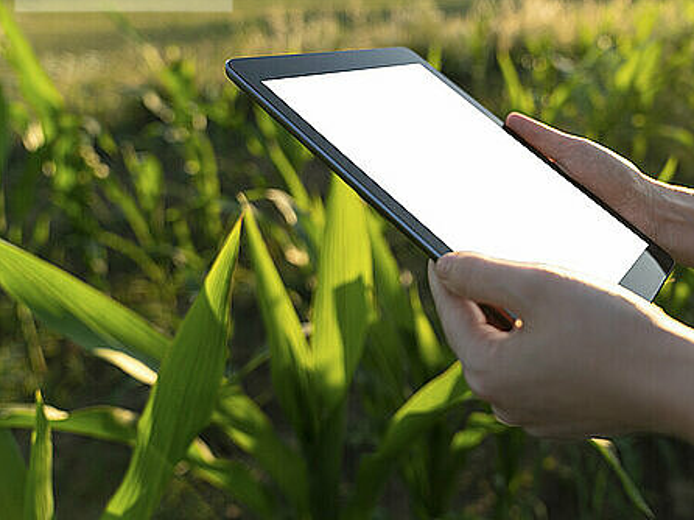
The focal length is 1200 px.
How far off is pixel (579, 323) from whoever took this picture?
About 50.7 centimetres.

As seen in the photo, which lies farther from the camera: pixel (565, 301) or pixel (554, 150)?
The more distant is pixel (554, 150).

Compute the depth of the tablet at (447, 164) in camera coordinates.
That's 65.4 centimetres.

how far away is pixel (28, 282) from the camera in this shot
Pixel (28, 282) sits about 65.4 centimetres away.

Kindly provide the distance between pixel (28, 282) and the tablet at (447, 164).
Around 23.7 centimetres, point to point.

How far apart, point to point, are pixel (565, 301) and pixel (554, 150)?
Close to 23.0 centimetres.

